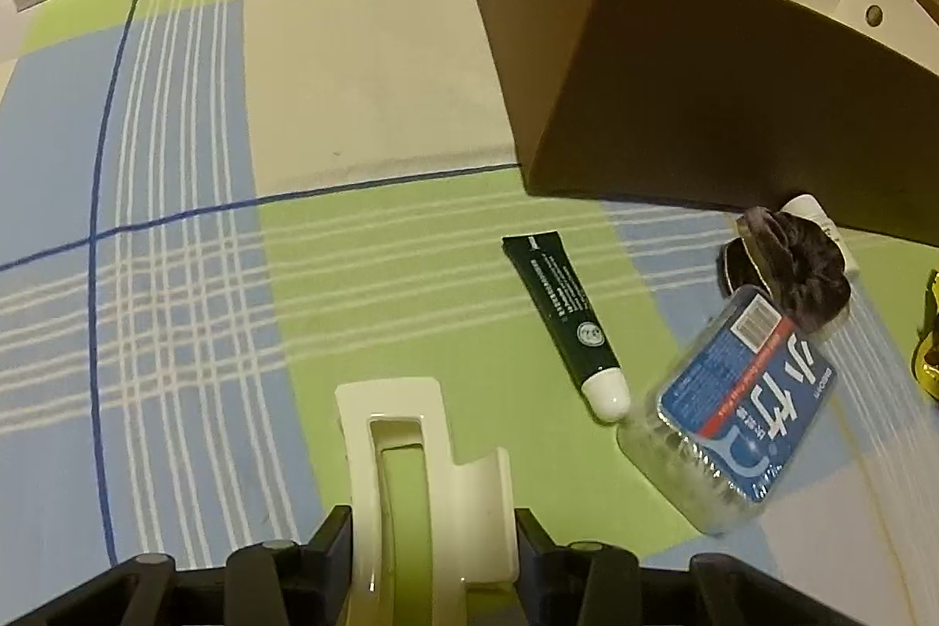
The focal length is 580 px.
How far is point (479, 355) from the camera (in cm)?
20.4
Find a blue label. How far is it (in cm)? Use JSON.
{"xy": [741, 414], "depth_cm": 17.2}
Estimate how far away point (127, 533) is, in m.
0.16
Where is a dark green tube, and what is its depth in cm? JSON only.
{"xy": [563, 308], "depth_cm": 20.4}
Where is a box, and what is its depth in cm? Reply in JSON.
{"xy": [717, 93], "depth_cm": 18.3}
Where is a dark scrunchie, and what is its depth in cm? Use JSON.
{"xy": [794, 266], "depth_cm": 21.3}
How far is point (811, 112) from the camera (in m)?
0.19
